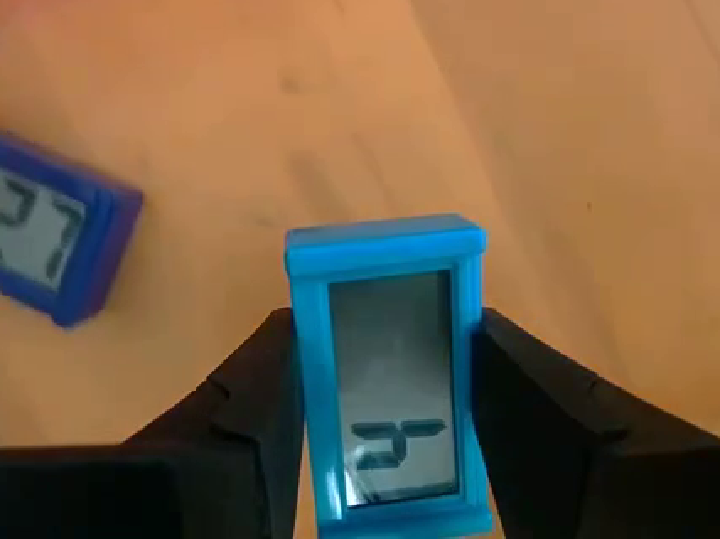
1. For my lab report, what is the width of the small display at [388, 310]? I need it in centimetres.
2.1 cm.
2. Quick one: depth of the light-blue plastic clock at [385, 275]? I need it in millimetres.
95 mm.
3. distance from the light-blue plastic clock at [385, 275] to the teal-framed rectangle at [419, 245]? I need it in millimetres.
8 mm.
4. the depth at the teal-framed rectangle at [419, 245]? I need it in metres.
0.093 m.
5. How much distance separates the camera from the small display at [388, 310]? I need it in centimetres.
9.8 cm.
